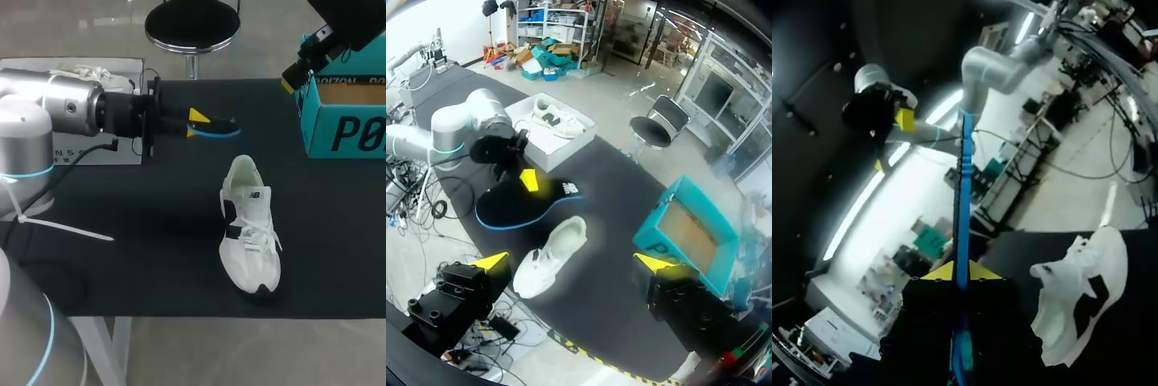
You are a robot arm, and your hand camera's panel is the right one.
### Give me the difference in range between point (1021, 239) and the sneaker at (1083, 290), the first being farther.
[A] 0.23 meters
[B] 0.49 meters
B

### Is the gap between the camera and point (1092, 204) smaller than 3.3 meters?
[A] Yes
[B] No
A

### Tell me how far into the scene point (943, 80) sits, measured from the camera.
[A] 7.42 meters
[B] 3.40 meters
B

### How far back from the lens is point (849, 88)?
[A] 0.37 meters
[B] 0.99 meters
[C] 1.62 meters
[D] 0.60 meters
C

